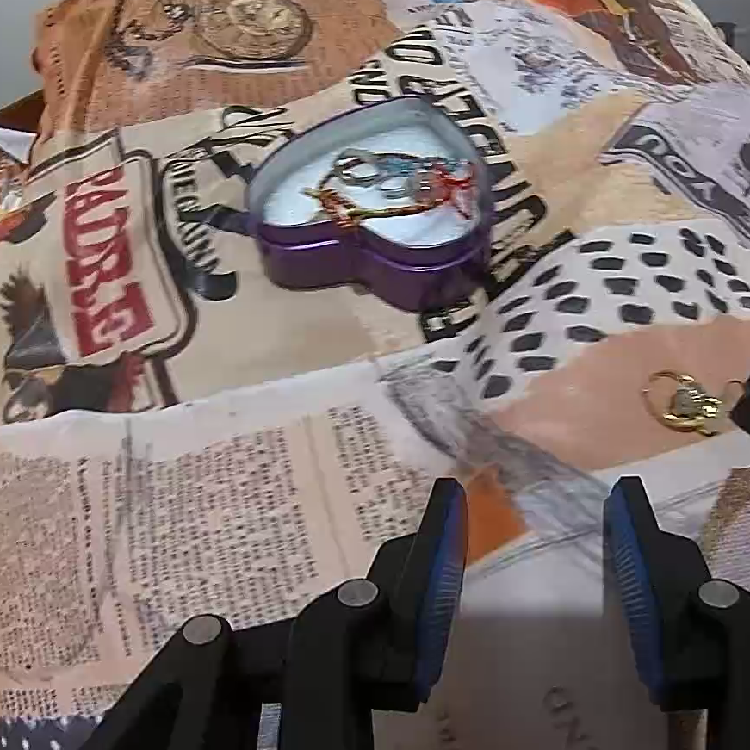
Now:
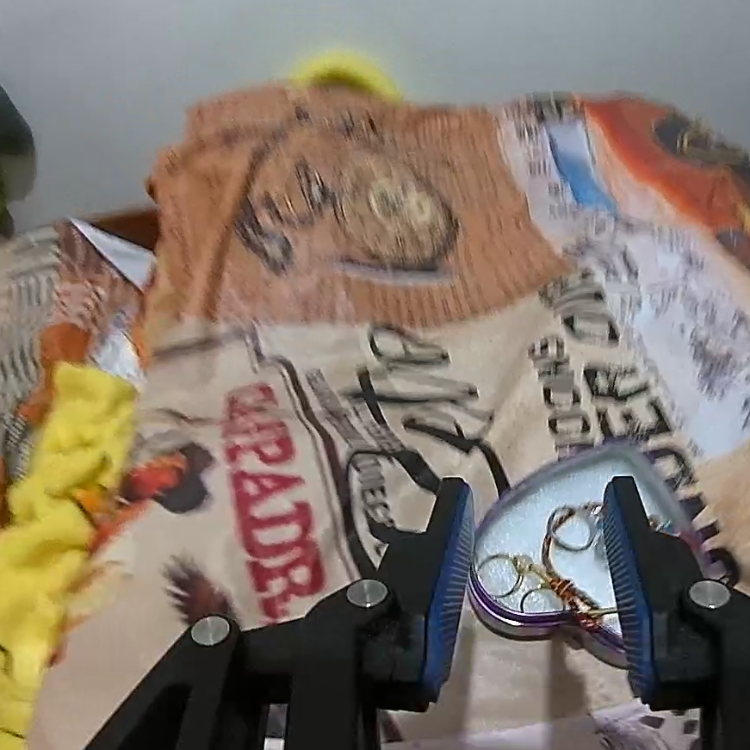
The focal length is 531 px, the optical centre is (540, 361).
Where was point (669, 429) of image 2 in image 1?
[482, 114]
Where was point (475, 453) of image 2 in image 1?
[278, 139]
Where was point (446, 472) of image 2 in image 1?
[253, 162]
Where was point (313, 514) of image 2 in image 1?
[129, 213]
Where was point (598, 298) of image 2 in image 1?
[424, 37]
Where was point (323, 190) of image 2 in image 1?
[184, 10]
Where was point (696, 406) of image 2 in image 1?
[513, 99]
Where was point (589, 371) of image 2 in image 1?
[404, 78]
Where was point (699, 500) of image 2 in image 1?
[510, 165]
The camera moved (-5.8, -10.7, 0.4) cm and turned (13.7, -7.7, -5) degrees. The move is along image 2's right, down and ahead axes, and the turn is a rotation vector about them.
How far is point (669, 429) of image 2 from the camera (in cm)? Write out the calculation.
Same point in image 1: (482, 114)
Lens distortion: too large to triangulate
Estimated depth: about 29.0 cm
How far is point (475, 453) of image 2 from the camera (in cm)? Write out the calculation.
Same point in image 1: (278, 139)
Lens distortion: too large to triangulate
Estimated depth: about 25.7 cm
